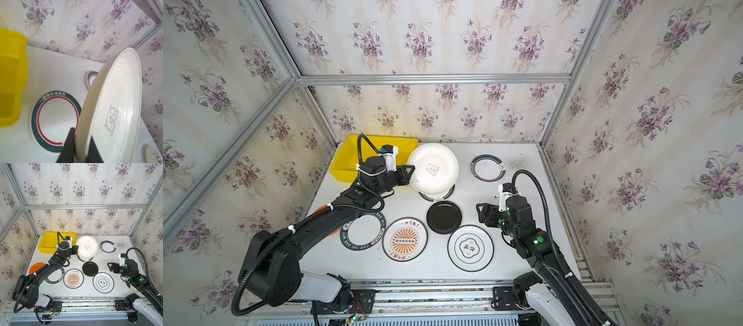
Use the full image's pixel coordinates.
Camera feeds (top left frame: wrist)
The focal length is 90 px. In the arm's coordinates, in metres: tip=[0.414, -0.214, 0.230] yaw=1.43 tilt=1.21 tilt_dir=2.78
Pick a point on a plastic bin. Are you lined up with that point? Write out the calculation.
Plastic bin: pixel (23, 67)
Where the gripper would land if lowered vertically: (37, 150)
Offset right in the image ~ -0.092 m
Offset up in the image ~ 0.149 m
Image right, in the arm's axes = (cos(yaw), sin(yaw)) = (cos(1.43), sin(1.43)) = (0.140, 0.990)
Image up, in the arm's axes = (-sin(yaw), cos(yaw)) = (-0.990, 0.140)
Move = offset right * image right + offset up * image up = -0.092 * (0.140, 0.990) + 0.149 * (-0.990, 0.140) = (-0.160, -0.070) m
Goal = tip + move = (0.414, -0.214) + (-0.160, -0.070) = (0.254, -0.284) m
Length of the move = sqrt((-0.160)**2 + (-0.070)**2) = 0.175 m
Lined up (within 0.02 m)? 0.175 >= 0.02, so no
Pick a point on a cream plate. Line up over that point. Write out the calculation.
Cream plate: pixel (113, 98)
Where the gripper would land if lowered vertically: (37, 150)
Offset right in the image ~ 0.060 m
Offset up in the image ~ 0.051 m
Image right, in the arm's axes = (cos(yaw), sin(yaw)) = (cos(1.43), sin(1.43)) = (0.140, 0.990)
Image up, in the arm's axes = (-sin(yaw), cos(yaw)) = (-0.990, 0.140)
Move = offset right * image right + offset up * image up = 0.060 * (0.140, 0.990) + 0.051 * (-0.990, 0.140) = (-0.042, 0.067) m
Goal = tip + move = (0.414, -0.214) + (-0.042, 0.067) = (0.372, -0.147) m
Length of the move = sqrt((-0.042)**2 + 0.067**2) = 0.079 m
Lined up already (within 0.02 m)? 0.079 >= 0.02, so no
